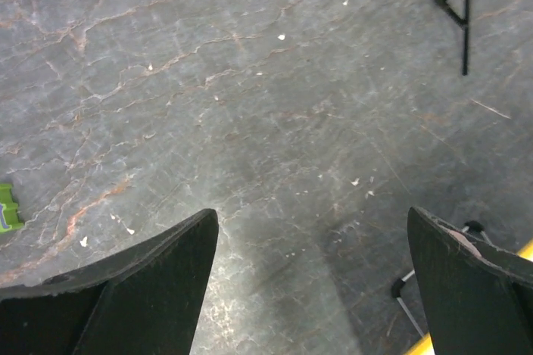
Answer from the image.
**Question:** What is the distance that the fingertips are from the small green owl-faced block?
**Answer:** Right now, the small green owl-faced block is 13.8 inches from the gripper tips.

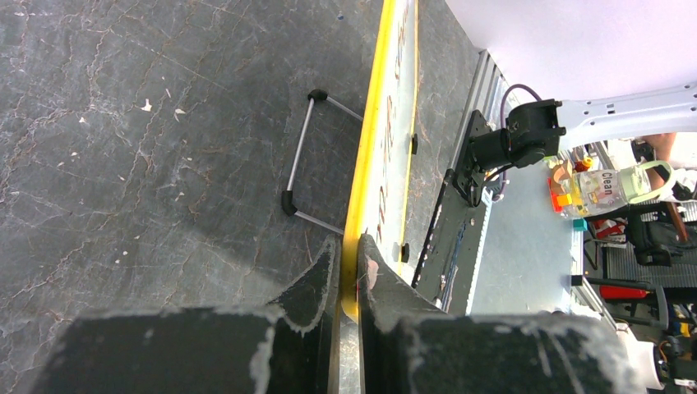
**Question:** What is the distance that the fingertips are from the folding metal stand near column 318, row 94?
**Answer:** Right now, the folding metal stand near column 318, row 94 is 11.7 inches from the gripper tips.

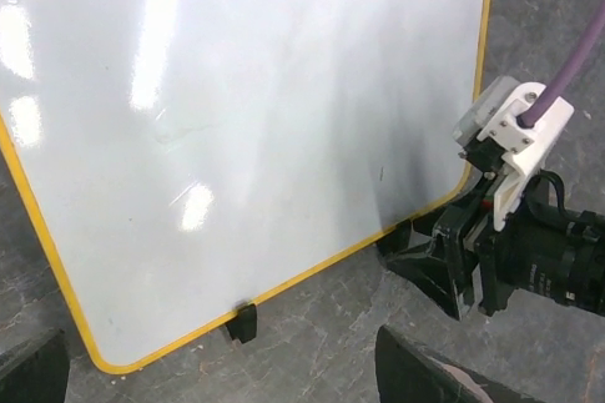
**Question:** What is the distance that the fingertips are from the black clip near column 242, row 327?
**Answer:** Right now, the black clip near column 242, row 327 is 9.5 inches from the gripper tips.

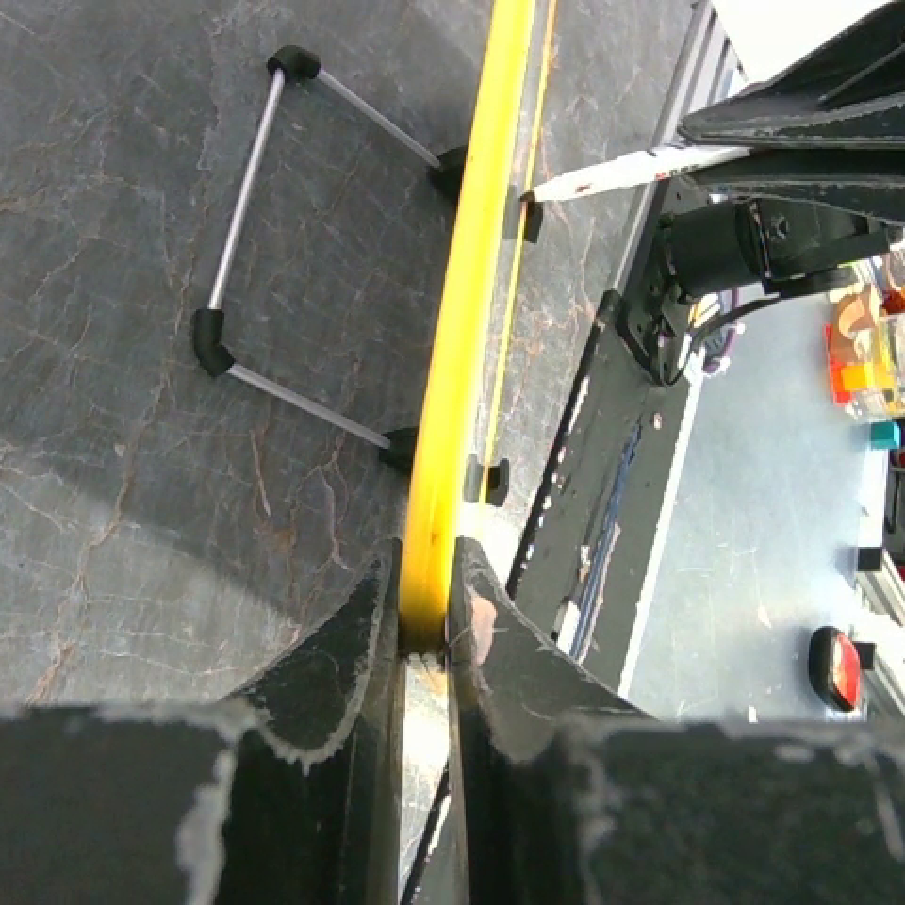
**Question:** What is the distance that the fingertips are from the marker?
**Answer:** Right now, the marker is 6.7 inches from the gripper tips.

